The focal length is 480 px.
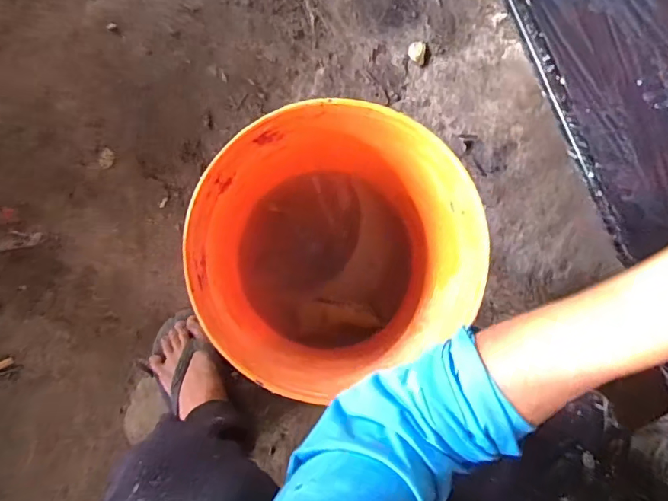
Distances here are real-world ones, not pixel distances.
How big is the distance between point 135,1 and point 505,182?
676mm

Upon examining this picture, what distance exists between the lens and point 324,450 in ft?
1.114

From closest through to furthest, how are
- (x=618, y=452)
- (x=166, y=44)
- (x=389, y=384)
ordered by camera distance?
1. (x=389, y=384)
2. (x=618, y=452)
3. (x=166, y=44)

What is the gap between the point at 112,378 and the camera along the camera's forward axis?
2.514 feet

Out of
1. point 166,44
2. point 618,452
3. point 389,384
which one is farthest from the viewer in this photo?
point 166,44

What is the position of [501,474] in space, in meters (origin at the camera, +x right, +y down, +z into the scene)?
(0.196, 0.262, 0.557)

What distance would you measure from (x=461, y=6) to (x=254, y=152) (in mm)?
539

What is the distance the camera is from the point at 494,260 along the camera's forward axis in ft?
2.644

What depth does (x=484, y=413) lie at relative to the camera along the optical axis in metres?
0.329

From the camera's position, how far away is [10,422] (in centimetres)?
77.3

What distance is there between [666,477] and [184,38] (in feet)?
2.955

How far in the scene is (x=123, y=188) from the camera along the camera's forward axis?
78.5cm

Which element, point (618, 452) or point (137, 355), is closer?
point (618, 452)

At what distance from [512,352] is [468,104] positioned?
59.7cm

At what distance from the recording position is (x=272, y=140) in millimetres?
527

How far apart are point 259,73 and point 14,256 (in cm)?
49.5

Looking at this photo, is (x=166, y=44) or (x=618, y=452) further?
(x=166, y=44)

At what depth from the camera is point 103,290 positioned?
2.532ft

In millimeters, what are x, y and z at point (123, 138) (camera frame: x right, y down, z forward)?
(-339, -180, 771)

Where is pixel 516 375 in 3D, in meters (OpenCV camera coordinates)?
(0.123, 0.084, 0.321)

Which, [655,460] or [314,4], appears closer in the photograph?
[655,460]

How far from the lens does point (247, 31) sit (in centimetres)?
78.6

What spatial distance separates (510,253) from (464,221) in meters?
0.340
